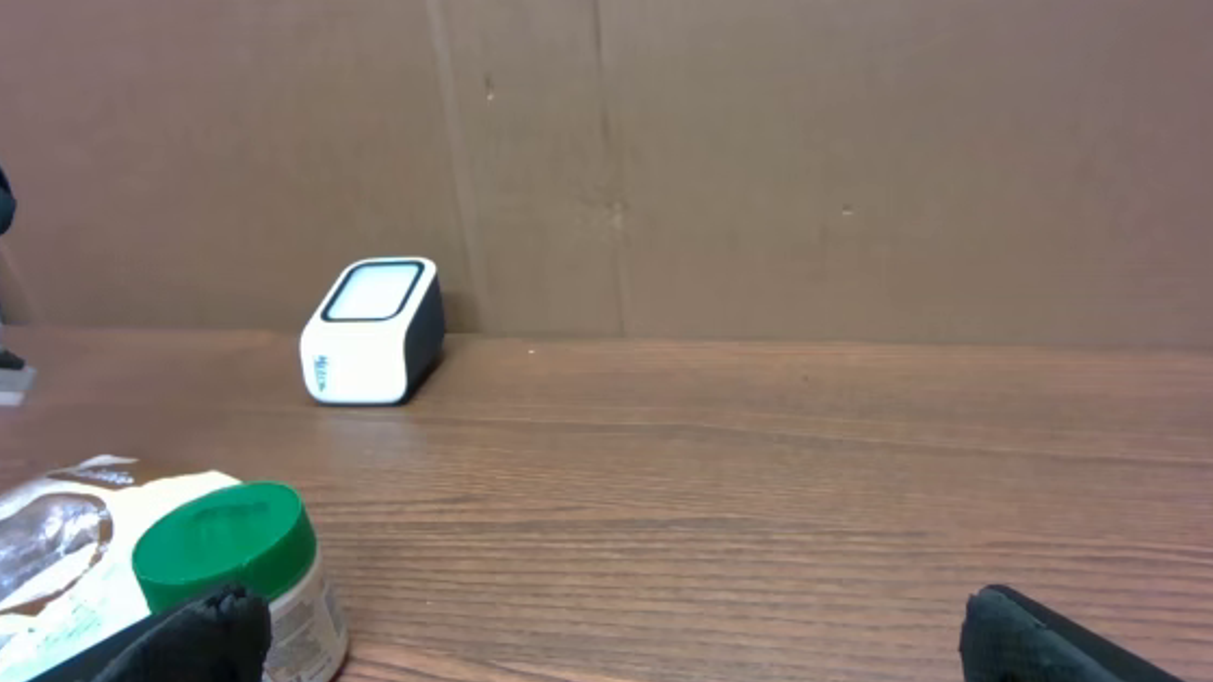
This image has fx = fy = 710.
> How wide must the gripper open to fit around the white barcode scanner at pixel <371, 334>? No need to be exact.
Around 0.11 m across.
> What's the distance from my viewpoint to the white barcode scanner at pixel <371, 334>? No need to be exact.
Its depth is about 0.55 m.
